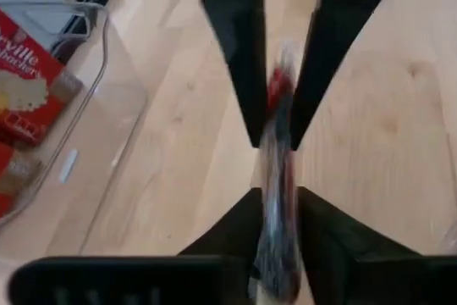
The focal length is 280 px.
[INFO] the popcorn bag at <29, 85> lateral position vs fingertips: left: 26.2cm
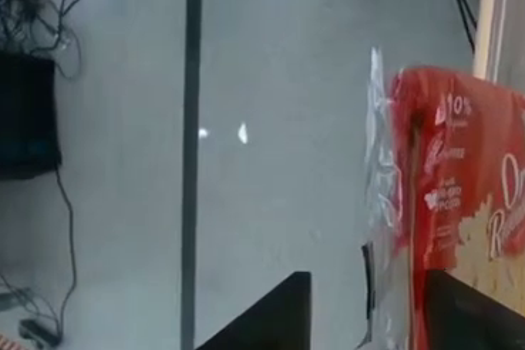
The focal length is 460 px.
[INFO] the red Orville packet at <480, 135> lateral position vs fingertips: right: 2.7cm
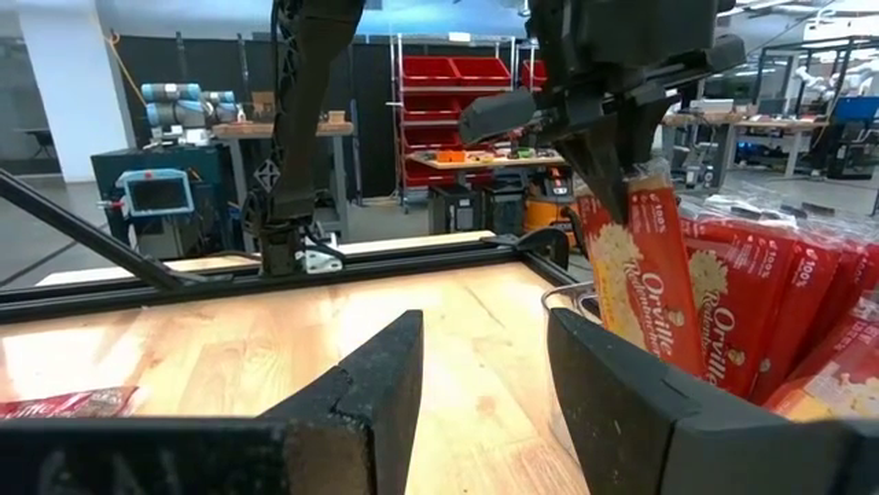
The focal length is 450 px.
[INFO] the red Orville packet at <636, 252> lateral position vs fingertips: right: 12.0cm
